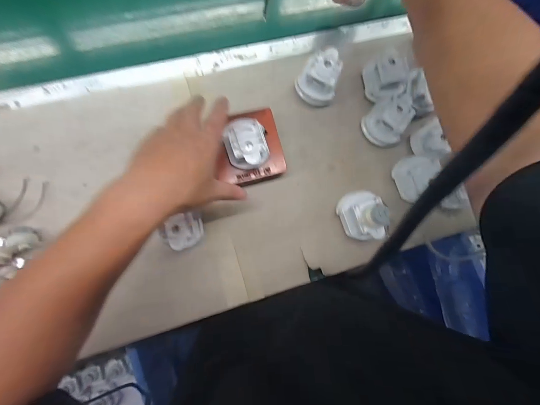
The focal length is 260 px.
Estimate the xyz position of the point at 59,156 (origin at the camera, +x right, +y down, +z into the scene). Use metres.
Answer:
(-0.297, -0.065, 0.362)

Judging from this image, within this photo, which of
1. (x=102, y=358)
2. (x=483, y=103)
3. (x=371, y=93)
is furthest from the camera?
(x=102, y=358)

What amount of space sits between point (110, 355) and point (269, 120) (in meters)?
0.833

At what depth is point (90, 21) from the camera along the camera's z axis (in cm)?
81.0

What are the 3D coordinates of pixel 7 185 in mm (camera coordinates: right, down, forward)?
(-357, -23, 349)

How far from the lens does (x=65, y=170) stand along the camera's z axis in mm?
360

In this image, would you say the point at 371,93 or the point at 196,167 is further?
the point at 371,93

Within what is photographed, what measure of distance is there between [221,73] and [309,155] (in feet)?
0.628

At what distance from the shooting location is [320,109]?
0.420 meters

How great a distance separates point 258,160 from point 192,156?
0.110m

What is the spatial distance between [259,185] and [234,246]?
10.1 centimetres

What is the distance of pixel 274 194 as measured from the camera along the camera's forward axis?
398 millimetres

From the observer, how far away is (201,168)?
255mm

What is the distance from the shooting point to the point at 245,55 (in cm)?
41.2

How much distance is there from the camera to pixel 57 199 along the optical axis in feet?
1.159

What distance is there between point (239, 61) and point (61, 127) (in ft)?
0.919

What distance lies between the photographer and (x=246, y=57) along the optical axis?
0.413m

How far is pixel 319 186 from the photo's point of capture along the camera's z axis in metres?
0.407

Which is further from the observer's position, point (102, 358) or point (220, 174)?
point (102, 358)

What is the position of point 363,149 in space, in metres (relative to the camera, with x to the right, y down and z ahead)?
(0.149, -0.085, 0.410)

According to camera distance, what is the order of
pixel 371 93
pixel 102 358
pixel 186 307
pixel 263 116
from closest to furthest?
pixel 186 307
pixel 263 116
pixel 371 93
pixel 102 358

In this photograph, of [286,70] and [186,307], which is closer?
[186,307]

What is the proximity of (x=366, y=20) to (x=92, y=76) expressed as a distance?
46.5 cm
